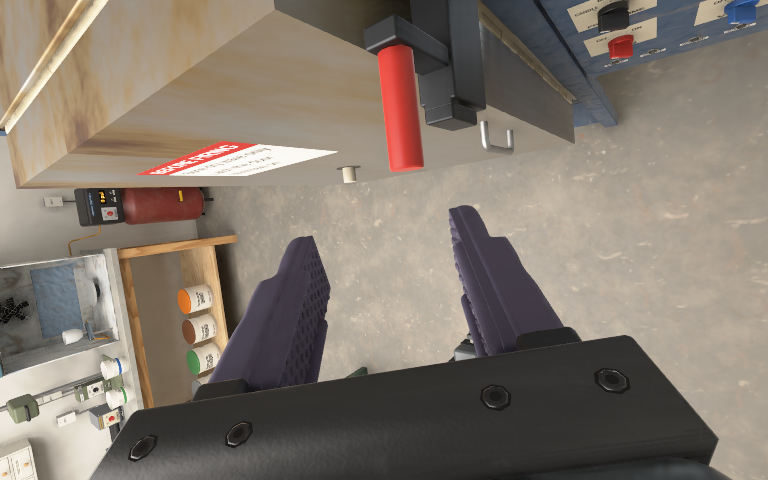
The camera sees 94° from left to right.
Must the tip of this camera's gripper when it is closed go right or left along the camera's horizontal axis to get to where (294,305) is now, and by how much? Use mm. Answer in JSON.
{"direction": "left", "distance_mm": 28}

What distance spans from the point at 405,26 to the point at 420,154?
7.4 centimetres

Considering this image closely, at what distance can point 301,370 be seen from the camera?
11.0 centimetres

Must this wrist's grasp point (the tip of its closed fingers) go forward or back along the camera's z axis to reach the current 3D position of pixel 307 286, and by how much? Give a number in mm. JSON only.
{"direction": "back", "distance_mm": 32}

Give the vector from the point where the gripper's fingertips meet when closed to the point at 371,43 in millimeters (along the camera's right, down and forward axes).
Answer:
(-8, -121, 60)

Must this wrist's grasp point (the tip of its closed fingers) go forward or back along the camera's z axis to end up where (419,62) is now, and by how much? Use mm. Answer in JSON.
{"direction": "forward", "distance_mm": 89}

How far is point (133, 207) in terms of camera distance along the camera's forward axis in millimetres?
2688

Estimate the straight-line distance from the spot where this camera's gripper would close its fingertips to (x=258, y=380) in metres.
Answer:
0.08

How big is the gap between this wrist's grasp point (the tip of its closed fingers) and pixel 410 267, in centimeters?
188.7

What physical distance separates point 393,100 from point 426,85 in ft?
0.22

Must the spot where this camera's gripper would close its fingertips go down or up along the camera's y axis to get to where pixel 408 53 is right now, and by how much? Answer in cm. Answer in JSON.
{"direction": "up", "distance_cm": 11.5}

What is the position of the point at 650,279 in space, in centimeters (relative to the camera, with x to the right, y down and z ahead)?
(101.6, 15.1, 137.5)

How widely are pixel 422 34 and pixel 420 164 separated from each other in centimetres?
8.3

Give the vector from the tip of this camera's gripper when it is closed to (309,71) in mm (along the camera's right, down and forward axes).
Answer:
(-59, -136, 128)

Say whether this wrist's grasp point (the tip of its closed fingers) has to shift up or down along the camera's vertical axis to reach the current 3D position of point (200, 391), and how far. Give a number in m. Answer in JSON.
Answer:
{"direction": "down", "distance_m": 0.030}

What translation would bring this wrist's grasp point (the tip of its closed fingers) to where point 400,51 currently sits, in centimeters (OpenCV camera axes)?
(0.9, -11.5, 5.9)

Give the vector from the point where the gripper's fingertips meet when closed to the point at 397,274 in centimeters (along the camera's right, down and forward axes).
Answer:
(7.7, 19.6, 193.6)

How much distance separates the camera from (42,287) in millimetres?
2468

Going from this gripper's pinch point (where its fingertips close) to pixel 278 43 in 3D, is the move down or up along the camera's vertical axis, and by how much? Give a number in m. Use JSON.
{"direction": "up", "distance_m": 0.131}

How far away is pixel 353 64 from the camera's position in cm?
27.8
